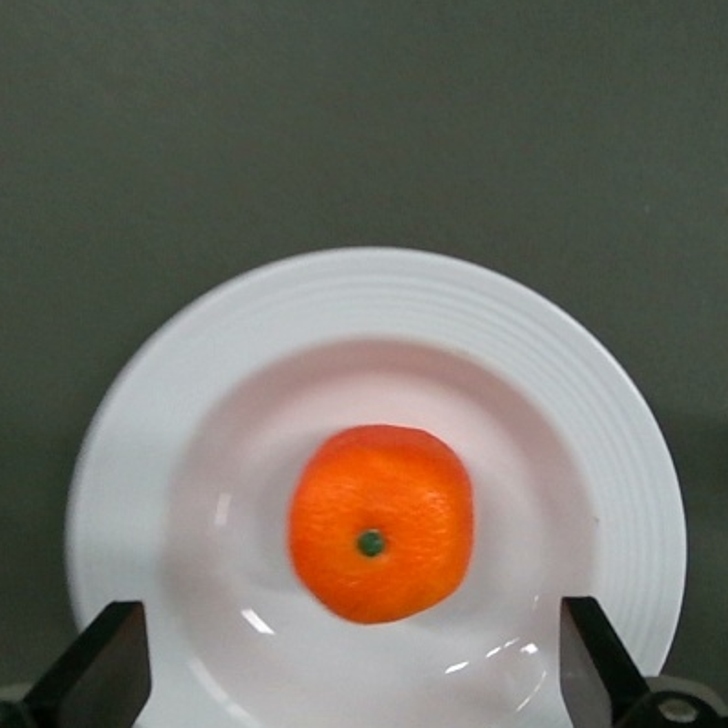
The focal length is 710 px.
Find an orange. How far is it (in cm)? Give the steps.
Pixel: (380, 520)
Opposite edges: (289, 524), (473, 524)
Size in pixels = 473 - 289 = 184 px
Real size ≈ 5.9 cm
Depth = focal length * real size / size in pixels = 710 * 5.9 / 184 = 22.8 cm
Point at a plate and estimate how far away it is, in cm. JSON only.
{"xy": [615, 462], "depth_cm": 24.7}
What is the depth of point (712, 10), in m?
0.260
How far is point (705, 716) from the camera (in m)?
0.104
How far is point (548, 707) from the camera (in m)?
0.263
